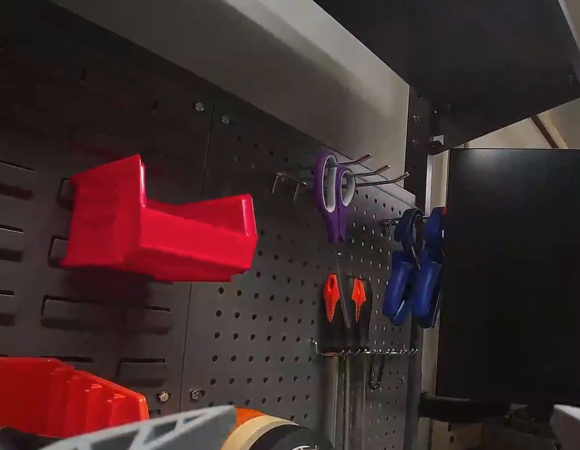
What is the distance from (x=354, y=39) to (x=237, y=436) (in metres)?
0.797

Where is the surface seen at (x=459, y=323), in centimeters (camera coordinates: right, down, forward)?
(23.1, 13.5, 63.0)

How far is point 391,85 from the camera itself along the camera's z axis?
1065 millimetres

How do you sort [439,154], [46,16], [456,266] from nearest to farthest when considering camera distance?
[46,16], [456,266], [439,154]

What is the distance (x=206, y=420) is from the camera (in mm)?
97

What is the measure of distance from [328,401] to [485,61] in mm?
578

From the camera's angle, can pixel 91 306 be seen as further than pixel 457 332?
No

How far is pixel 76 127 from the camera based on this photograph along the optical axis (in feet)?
1.477

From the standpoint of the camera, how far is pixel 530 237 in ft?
2.003

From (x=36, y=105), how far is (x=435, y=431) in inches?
39.11

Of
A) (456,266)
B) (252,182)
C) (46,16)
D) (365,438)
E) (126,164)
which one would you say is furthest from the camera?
(365,438)

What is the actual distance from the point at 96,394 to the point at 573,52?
0.741 m

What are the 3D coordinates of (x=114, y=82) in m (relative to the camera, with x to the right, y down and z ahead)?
(-0.167, -0.134, 0.481)

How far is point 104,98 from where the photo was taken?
47.3 centimetres

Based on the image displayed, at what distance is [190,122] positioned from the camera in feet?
1.771

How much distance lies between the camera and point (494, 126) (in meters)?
0.864

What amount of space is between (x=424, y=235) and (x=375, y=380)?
24.2cm

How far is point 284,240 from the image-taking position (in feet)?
2.040

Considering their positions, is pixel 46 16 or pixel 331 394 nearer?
pixel 46 16

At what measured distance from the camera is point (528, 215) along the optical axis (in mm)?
617

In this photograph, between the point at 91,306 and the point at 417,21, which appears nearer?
the point at 91,306

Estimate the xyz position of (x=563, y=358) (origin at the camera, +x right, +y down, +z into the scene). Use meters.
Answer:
(0.357, 0.173, 0.562)

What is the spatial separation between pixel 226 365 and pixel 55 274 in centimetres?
20.7
